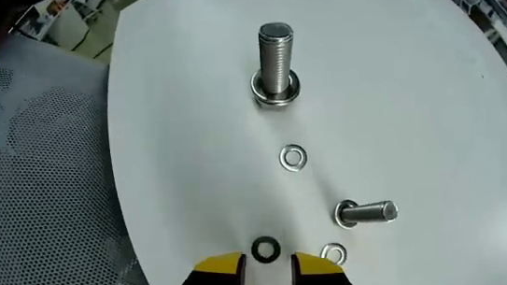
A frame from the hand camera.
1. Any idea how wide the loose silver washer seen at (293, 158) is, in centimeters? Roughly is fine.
About 2 cm
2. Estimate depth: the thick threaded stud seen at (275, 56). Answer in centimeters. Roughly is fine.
About 10 cm
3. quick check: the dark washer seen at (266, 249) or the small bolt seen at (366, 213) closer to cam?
The small bolt
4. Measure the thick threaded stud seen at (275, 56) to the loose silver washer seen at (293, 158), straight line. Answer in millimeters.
About 71 mm
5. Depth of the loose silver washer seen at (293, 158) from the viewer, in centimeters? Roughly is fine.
About 14 cm
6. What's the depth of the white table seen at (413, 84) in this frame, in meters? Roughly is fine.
About 0.16 m
